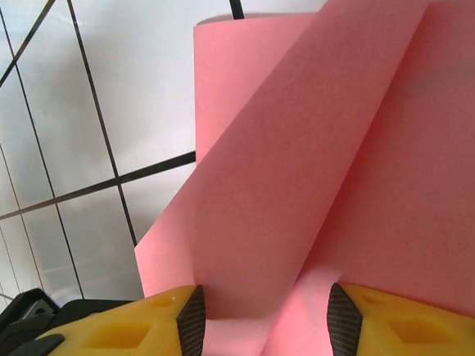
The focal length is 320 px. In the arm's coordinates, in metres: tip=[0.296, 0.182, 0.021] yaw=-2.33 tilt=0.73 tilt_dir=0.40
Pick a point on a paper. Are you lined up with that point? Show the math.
Paper: at (422, 226)
Going straight down, the gripper lands at: (268, 300)
Offset right in the image ≈ 0.037 m
Offset up in the image ≈ 0.027 m
Image right, in the arm's axes = (cos(yaw), sin(yaw)) = (cos(-2.33), sin(-2.33)) = (-0.688, -0.725)
Image up, in the arm's axes = (-sin(yaw), cos(yaw)) = (0.725, -0.688)
Move = offset right × image right + offset up × image up = 0.037 × (-0.688, -0.725) + 0.027 × (0.725, -0.688) = (-0.006, -0.045) m
Goal = tip + move = (0.296, 0.182) + (-0.006, -0.045) = (0.290, 0.137) m
Length of the move = √((-0.006)² + (-0.045)²) = 0.045 m
Lined up (within 0.02 m)? 0.045 ≥ 0.02, so no
